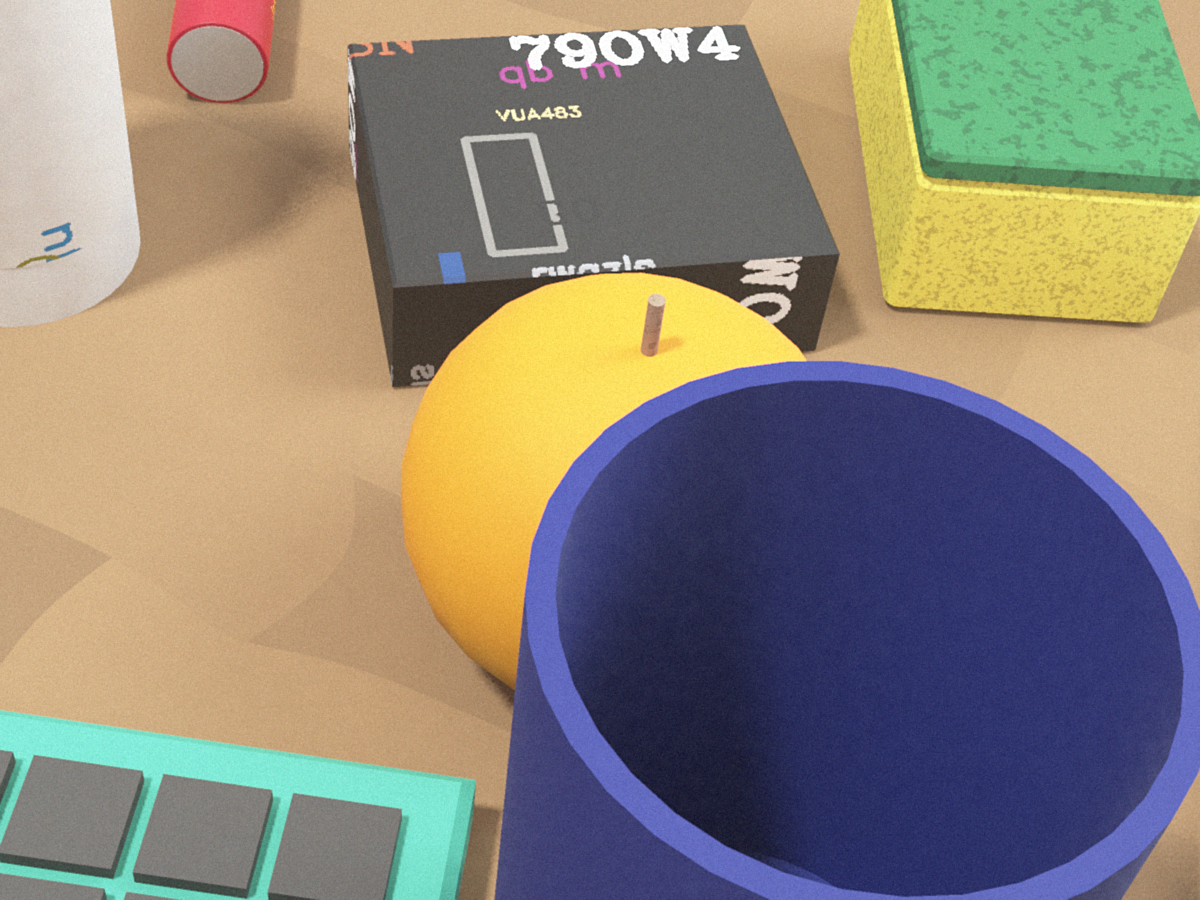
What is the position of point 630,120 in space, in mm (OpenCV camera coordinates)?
(6, -64, 359)

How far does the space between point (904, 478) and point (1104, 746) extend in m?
0.037

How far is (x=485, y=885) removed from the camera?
0.279m

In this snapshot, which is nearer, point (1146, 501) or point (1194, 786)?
point (1194, 786)

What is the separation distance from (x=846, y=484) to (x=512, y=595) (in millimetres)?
63

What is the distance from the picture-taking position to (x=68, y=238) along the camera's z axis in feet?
1.100

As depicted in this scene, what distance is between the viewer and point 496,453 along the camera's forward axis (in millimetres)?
261

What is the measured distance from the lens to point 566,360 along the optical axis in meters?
0.264

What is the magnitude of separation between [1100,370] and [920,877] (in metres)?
0.140

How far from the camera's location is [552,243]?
334mm

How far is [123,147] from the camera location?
1.116ft

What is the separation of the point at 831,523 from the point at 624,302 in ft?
0.210

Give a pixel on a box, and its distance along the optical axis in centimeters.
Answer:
(576, 178), 34.6 centimeters

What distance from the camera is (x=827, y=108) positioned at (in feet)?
1.350

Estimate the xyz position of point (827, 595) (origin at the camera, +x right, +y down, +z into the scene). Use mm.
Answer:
(29, 18, 233)

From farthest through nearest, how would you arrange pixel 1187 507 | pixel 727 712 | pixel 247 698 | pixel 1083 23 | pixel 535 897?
1. pixel 1083 23
2. pixel 1187 507
3. pixel 247 698
4. pixel 727 712
5. pixel 535 897

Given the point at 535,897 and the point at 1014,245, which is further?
the point at 1014,245

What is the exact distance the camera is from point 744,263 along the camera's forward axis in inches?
13.27
